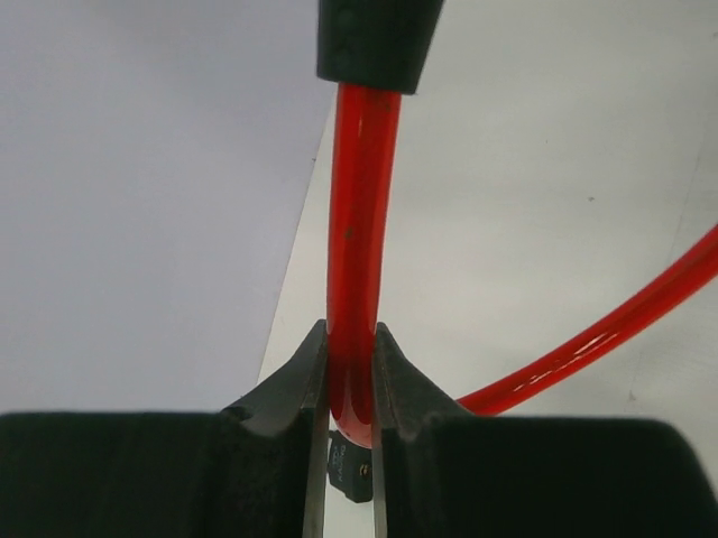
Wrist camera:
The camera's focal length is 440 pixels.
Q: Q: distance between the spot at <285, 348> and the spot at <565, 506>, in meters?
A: 0.569 meters
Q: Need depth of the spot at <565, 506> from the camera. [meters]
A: 0.031 meters
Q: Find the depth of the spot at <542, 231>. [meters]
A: 0.315 meters
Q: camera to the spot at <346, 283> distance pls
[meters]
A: 0.103 meters
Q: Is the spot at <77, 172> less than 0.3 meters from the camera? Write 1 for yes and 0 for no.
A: 0
